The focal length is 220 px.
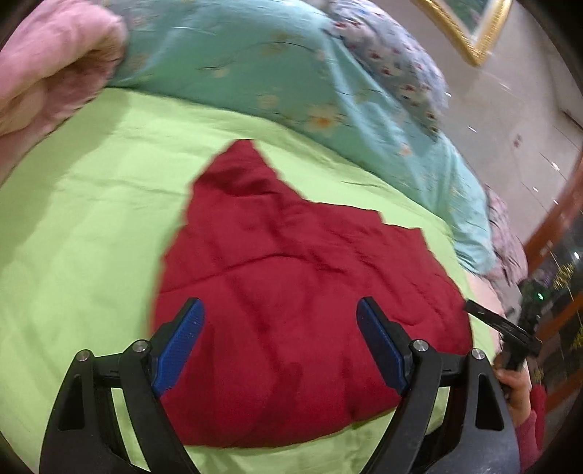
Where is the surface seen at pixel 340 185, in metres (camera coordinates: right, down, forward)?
(0.163, -0.143, 0.587)

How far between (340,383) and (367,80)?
0.64m

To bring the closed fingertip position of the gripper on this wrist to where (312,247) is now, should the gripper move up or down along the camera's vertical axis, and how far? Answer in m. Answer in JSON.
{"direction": "up", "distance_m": 0.025}

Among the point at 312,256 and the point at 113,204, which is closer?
the point at 312,256

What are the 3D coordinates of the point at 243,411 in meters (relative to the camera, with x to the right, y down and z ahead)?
(-0.025, 0.117, 0.117)

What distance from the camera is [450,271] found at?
0.61 m

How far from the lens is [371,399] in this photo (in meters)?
0.15

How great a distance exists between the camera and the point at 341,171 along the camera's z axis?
61.2 centimetres

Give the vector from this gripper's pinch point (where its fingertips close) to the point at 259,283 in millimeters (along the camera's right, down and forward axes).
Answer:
(-17, 2, 46)

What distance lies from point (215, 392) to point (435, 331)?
0.26 m

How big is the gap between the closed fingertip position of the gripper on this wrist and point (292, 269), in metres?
0.07

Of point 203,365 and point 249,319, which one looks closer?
point 203,365

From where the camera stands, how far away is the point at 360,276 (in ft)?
0.73

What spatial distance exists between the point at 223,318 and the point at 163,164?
0.984 ft

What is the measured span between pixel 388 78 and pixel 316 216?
556 millimetres

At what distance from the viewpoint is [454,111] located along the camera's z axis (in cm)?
69.0

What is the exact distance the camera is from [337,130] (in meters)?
0.55

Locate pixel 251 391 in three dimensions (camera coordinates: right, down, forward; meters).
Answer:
(-0.020, 0.104, 0.126)

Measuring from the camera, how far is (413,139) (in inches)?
24.76

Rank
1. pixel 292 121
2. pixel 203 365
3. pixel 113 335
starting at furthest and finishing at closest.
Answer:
pixel 292 121
pixel 113 335
pixel 203 365

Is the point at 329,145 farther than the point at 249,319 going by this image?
Yes

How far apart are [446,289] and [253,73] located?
591 millimetres

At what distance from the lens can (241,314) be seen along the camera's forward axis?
0.16 m

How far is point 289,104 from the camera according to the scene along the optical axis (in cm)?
48.6

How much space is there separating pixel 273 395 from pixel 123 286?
0.18 meters

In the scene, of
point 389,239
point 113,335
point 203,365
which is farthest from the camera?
point 389,239

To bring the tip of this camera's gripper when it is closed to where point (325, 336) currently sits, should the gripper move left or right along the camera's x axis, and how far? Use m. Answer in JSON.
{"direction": "right", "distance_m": 0.037}
